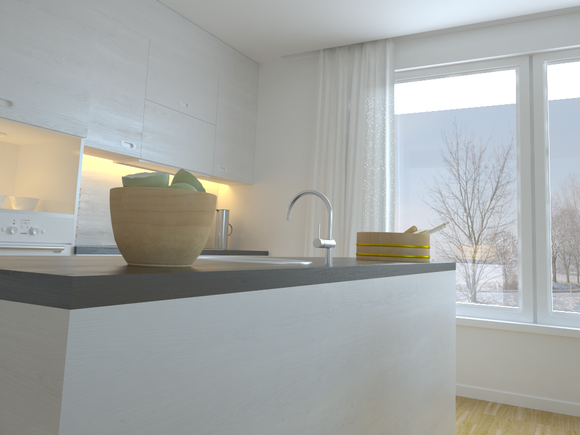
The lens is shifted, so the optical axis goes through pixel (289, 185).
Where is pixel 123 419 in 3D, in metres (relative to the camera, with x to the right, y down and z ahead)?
(-0.22, 0.31, 0.67)

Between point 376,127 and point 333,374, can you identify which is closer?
point 333,374

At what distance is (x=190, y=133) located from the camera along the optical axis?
3.86m

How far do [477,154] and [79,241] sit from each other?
2944 millimetres

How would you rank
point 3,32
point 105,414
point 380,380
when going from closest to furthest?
point 105,414
point 380,380
point 3,32

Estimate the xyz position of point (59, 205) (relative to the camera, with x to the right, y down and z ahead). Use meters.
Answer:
(-1.29, 0.11, 2.80)

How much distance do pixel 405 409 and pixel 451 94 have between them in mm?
2746

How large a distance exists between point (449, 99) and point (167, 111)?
2.17 metres

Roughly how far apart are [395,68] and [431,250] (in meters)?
1.49

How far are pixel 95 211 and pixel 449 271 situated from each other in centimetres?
242

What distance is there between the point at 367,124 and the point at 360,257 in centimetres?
176

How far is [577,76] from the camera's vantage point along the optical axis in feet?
11.6

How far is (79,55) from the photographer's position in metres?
2.76

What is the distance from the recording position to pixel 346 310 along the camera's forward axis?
4.46 ft

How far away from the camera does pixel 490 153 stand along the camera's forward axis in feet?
12.3

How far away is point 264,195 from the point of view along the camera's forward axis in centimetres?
455

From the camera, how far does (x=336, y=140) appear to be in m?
4.19

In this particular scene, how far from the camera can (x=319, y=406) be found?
3.93 ft

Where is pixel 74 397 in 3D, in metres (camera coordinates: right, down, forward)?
(-0.26, 0.26, 0.61)

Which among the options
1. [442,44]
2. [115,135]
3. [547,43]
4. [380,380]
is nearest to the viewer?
[380,380]

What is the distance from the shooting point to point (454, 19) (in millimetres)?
3681

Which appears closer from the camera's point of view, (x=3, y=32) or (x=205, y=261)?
(x=205, y=261)

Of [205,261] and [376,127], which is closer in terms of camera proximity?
[205,261]
